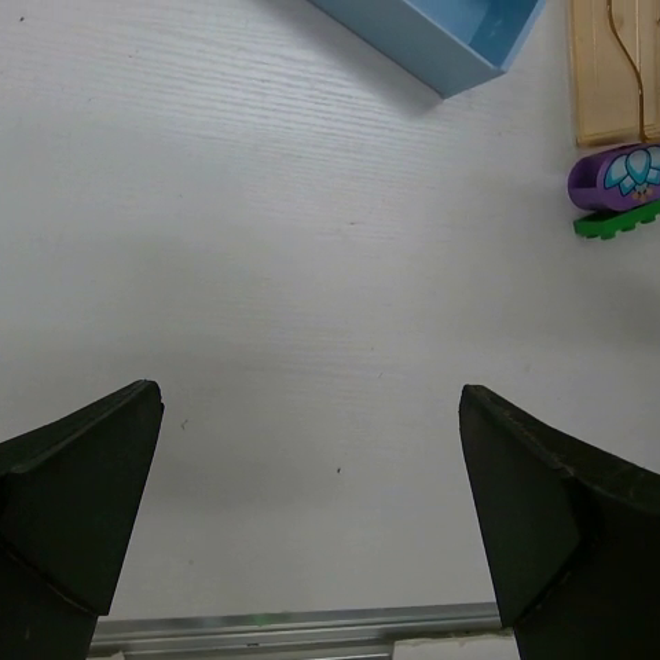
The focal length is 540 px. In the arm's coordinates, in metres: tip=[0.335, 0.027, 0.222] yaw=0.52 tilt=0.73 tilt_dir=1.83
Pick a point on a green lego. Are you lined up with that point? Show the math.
Green lego: at (604, 226)
Spot straight below the gripper: (248, 302)
Gap right in the picture ~ 0.235 m
Gap up in the picture ~ 0.050 m
Picture right, in the arm's axes = (cos(yaw), sin(yaw)) = (cos(0.52), sin(0.52)) = (0.868, 0.497)
Picture up, in the arm's axes = (-sin(yaw), cos(yaw)) = (-0.497, 0.868)
Move = gap right * picture right + gap up * picture up = 0.235 * (0.868, 0.497) + 0.050 * (-0.497, 0.868) = (0.179, 0.160) m
Goal = tip + move = (0.335, 0.027) + (0.179, 0.160) = (0.514, 0.187) m
Distance to move = sqrt(0.179**2 + 0.160**2) = 0.240 m
Lined up (within 0.02 m)? 0.240 >= 0.02, so no
